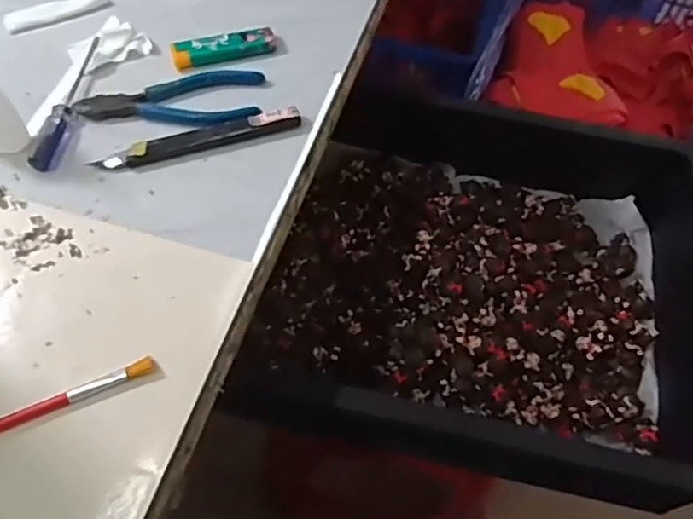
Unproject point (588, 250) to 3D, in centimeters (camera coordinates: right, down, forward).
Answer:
(30.0, -1.2, 73.4)

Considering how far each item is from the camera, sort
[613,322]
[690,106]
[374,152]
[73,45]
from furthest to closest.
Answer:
[690,106] > [374,152] > [613,322] > [73,45]

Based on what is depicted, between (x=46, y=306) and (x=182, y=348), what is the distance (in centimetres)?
8.5

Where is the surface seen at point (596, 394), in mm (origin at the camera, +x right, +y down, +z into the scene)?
(262, 141, 616)

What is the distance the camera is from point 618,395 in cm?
63.3

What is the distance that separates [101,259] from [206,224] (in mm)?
72

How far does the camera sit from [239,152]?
0.427 m

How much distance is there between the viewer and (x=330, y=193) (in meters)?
0.744

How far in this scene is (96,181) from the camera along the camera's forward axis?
40.8cm

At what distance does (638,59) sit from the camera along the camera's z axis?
118.5 centimetres

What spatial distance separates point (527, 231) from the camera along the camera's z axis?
2.408ft

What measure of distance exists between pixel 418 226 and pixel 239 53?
32.9 centimetres

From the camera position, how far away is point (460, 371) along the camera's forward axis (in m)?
0.622

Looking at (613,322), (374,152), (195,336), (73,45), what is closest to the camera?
(195,336)

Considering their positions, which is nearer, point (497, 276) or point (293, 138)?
point (293, 138)

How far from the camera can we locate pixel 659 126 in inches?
45.91

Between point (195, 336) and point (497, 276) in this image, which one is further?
point (497, 276)

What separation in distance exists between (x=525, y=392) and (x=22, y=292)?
476mm

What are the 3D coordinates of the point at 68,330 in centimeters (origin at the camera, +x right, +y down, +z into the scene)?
(-16.1, 4.1, 35.5)

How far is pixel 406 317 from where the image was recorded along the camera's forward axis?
65.3 centimetres

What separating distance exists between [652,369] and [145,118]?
565 millimetres

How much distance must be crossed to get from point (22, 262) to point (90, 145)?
0.095 meters
